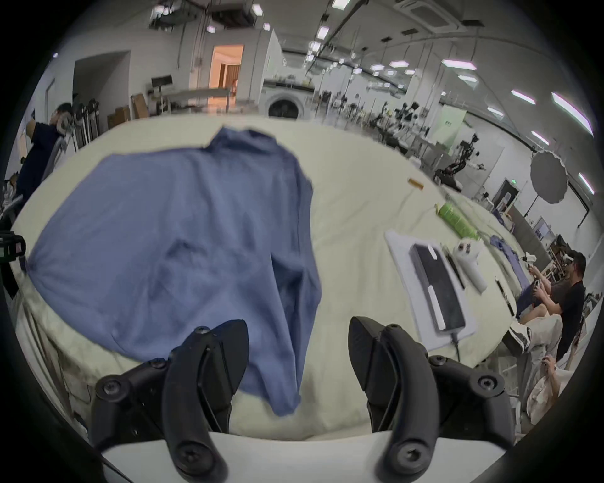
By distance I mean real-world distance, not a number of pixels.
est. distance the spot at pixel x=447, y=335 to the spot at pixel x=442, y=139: 222.0 in
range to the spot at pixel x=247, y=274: 7.8 in
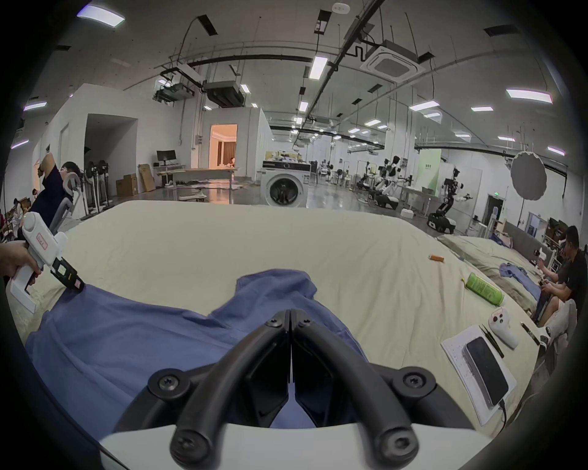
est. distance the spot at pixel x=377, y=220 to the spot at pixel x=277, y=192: 58.6 in
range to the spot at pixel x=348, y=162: 296.8 in
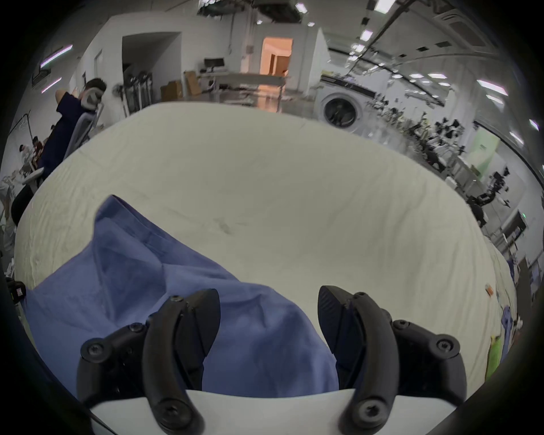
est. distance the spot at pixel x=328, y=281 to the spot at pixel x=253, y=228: 4.3 in
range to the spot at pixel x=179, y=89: 129.9 in
